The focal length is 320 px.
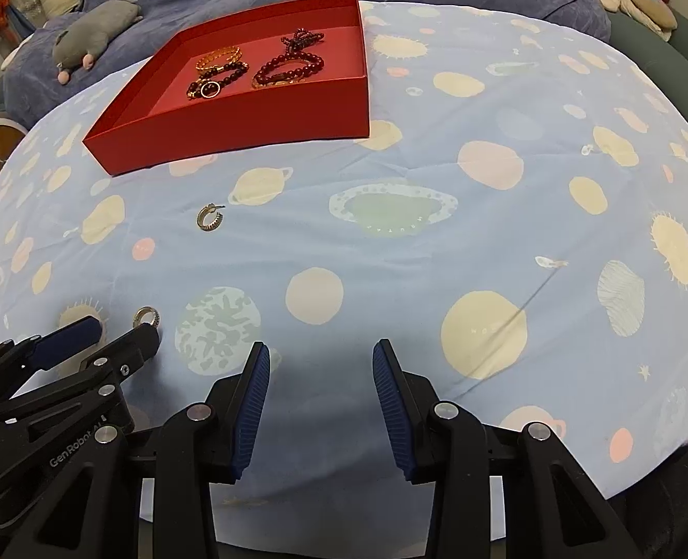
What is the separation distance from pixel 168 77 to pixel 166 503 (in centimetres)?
42.6

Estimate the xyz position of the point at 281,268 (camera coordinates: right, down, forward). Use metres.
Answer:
(-0.033, -0.006, 0.171)

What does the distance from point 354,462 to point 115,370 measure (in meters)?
0.113

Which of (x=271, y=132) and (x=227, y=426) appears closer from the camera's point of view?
(x=227, y=426)

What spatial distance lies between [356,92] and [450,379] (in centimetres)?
16.9

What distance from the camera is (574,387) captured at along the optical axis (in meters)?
0.124

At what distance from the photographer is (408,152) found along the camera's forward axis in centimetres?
19.8

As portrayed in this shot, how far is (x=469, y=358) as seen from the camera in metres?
0.139

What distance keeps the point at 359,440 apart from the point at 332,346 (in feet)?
0.151

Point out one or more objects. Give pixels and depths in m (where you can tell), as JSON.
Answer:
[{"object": "red tray", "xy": [242, 125], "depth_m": 0.197}, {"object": "dark red bead bracelet", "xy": [288, 63]}]

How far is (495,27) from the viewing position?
0.981 ft

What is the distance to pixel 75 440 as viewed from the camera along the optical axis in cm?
6.4

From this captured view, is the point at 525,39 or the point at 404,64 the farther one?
the point at 525,39

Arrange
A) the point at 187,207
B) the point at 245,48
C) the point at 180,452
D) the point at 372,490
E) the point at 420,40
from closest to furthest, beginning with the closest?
the point at 180,452
the point at 372,490
the point at 187,207
the point at 420,40
the point at 245,48

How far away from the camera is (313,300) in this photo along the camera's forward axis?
6.35 inches

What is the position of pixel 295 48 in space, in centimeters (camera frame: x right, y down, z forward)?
(-4.8, -24.6, 27.6)

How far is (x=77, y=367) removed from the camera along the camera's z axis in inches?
6.10

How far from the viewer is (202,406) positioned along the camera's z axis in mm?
75
